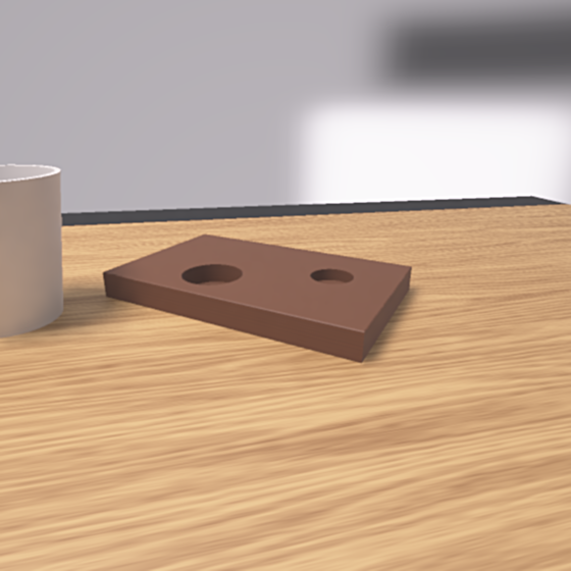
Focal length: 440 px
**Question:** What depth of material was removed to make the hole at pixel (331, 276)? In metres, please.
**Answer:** 0.009

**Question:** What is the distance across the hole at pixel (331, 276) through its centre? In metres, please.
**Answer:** 0.032

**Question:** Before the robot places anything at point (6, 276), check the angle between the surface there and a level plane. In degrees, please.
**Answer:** 82

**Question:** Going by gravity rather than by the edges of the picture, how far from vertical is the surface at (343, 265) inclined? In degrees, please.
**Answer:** 88

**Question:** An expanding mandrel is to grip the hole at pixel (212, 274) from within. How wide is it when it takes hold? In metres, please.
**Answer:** 0.044

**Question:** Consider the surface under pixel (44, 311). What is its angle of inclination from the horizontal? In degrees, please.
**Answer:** 82

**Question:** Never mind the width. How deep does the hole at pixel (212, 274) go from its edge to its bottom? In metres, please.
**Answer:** 0.015

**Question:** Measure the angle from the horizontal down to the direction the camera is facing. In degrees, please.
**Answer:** 22

